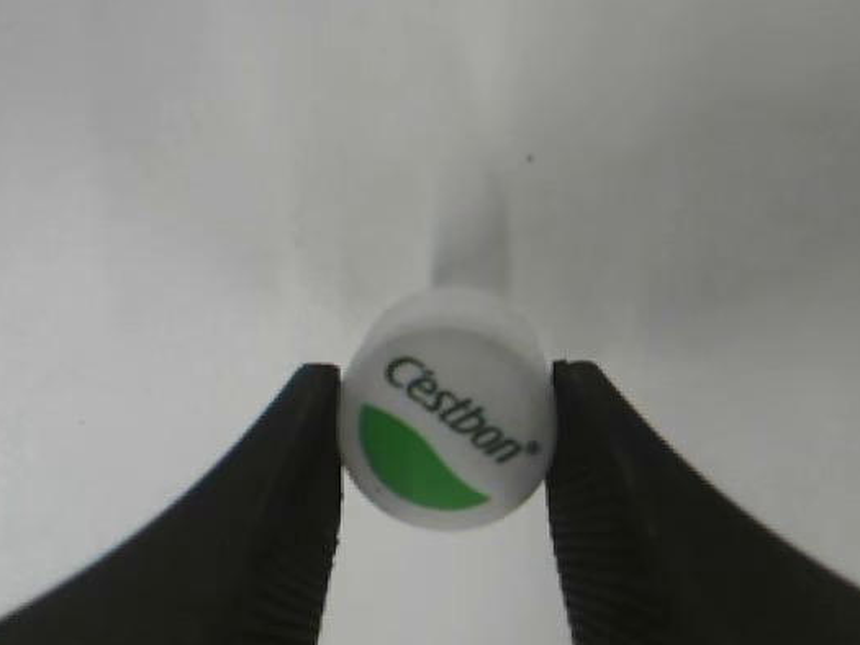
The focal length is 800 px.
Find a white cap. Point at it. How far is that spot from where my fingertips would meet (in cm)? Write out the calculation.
Where the fingertips would meet: pixel (448, 422), depth: about 12.1 cm
White cap: pixel (446, 406), depth: about 10.5 cm
Ahead = object depth - fingertip depth = 10.5 - 12.1 = -1.6 cm
Right of the fingertips: about 0.0 cm
Down from the fingertips: about -0.5 cm
Total distance = sqrt(ahead^2 + right^2 + down^2) = sqrt((-1.6)^2 + 0.0^2 + (-0.5)^2) = 1.7 cm
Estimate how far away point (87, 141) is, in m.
0.139
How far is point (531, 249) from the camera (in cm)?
14.3
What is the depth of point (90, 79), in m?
0.136
